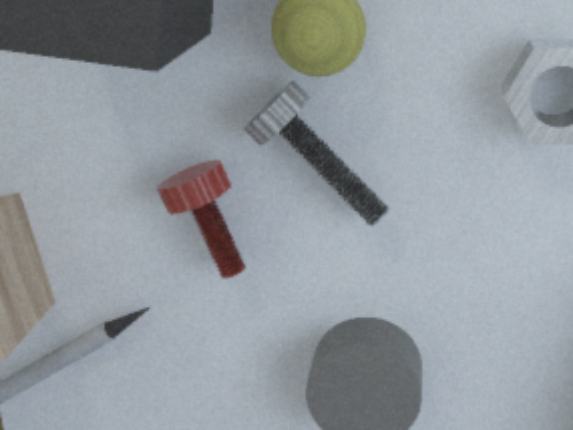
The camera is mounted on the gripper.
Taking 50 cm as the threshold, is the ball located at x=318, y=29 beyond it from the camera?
Nope.

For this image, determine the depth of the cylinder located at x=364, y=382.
33.6 cm.

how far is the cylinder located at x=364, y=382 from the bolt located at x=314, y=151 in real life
8.6 cm.

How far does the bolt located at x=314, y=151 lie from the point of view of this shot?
31.5 cm.

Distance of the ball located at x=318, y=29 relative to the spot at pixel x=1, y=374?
19.8 cm.

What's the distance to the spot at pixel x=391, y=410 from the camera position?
33.8 cm.

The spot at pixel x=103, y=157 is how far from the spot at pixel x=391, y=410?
13.9 cm.

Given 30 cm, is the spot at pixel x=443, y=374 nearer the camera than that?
Nope.

